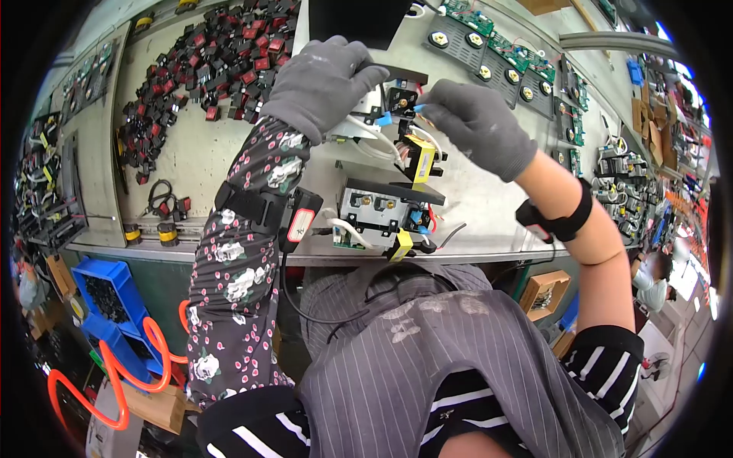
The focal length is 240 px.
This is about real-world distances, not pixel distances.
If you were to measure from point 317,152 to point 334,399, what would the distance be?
363mm

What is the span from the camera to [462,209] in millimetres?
470

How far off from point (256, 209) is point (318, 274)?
34.0 centimetres

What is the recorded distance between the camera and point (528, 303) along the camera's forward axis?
24.46 inches

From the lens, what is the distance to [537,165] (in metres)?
0.179

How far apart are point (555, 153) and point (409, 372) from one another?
60.2 cm

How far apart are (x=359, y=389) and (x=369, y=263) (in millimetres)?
292

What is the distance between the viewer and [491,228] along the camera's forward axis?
0.504m

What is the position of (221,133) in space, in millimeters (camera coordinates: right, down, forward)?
(-306, -213, 385)

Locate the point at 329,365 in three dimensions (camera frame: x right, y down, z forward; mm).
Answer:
(-38, 125, 201)

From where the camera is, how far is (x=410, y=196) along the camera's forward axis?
0.286m

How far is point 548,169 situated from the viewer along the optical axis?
0.178m

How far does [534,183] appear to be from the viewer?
188 mm

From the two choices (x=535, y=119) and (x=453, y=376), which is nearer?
(x=453, y=376)

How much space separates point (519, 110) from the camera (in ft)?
1.293

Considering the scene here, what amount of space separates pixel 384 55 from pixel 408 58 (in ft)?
0.145

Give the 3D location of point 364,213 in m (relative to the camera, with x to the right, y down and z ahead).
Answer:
(-0.005, -0.029, 0.302)

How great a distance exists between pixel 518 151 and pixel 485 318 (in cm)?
17.6

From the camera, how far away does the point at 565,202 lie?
18.3 cm
